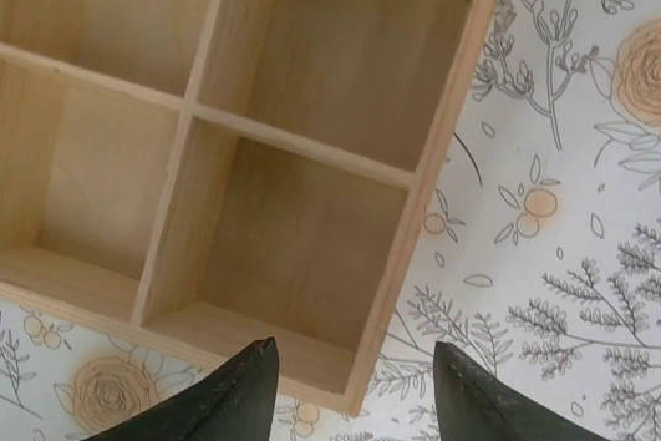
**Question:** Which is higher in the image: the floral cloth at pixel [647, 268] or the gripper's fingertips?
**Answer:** The floral cloth at pixel [647, 268]

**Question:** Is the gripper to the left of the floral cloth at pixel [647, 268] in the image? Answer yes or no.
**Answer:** Yes

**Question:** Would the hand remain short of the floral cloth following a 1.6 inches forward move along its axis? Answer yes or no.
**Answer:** Yes

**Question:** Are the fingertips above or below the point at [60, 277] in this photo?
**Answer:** Below

